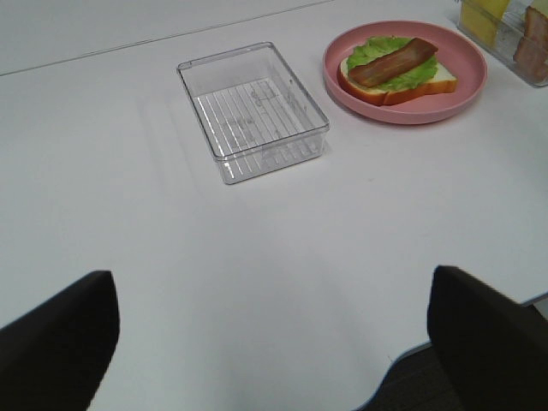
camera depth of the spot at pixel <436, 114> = 50.2 centimeters
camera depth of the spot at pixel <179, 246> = 42.4 centimeters
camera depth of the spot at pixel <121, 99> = 58.3 centimeters
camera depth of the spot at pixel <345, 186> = 46.6 centimeters
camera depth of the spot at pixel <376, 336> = 35.7 centimeters
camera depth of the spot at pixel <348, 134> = 52.1 centimeters
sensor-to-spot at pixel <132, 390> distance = 33.8 centimeters
